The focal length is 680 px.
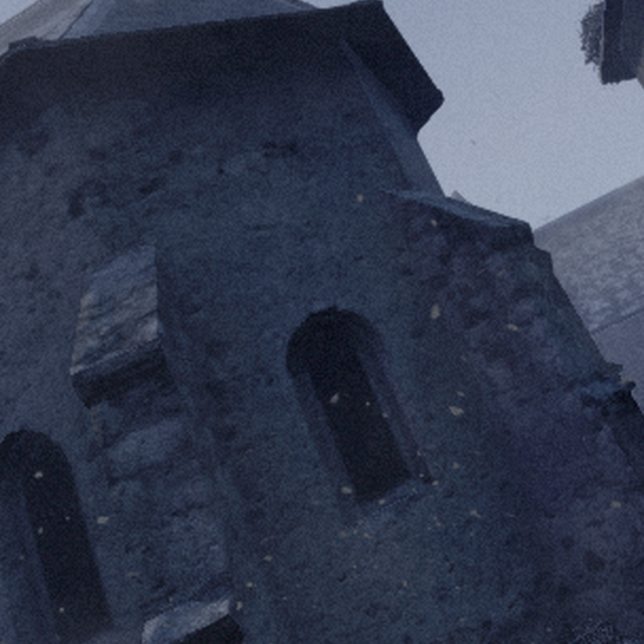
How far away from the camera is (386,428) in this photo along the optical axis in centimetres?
695

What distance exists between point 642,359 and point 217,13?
2660 cm

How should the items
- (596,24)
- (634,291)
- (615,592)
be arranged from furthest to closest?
(634,291)
(596,24)
(615,592)

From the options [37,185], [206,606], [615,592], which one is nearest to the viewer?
[206,606]

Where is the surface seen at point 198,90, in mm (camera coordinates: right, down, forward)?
(-1361, -2592, 7339)

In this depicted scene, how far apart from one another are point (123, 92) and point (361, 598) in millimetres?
5411

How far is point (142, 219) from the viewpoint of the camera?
681cm

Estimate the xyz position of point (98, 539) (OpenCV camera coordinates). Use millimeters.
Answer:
(-1870, 1769, 6553)

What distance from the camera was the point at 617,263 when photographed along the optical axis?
103 ft

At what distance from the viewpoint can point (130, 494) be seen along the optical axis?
17.3 ft

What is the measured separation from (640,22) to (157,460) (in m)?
9.60

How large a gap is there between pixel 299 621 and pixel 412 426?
6.28 ft

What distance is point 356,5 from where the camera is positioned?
738cm

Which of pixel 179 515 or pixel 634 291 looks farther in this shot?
pixel 634 291

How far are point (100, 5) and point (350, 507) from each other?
6.55 meters

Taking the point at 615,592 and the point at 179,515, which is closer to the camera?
the point at 179,515

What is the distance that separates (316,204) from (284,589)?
11.9 ft

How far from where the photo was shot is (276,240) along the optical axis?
23.2 ft

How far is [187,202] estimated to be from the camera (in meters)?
6.96

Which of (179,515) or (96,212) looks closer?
(179,515)

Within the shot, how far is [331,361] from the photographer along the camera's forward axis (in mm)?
7029

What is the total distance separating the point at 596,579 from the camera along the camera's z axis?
6.58 meters

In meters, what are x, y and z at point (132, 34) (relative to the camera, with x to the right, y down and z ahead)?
(-1.87, -2.86, 6.54)
